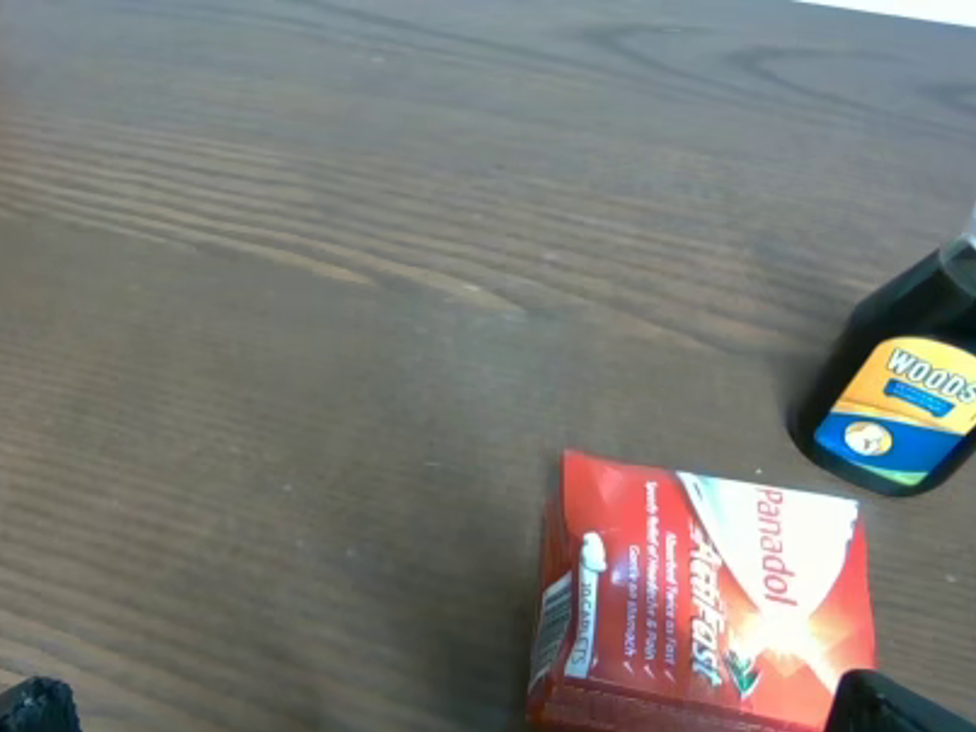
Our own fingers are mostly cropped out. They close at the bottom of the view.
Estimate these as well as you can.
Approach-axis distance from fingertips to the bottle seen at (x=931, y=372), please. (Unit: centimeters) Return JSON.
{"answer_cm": 13.6}
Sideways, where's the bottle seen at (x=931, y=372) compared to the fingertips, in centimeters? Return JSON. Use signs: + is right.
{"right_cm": 14.2}
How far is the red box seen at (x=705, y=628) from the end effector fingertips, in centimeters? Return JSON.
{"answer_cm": 12.1}
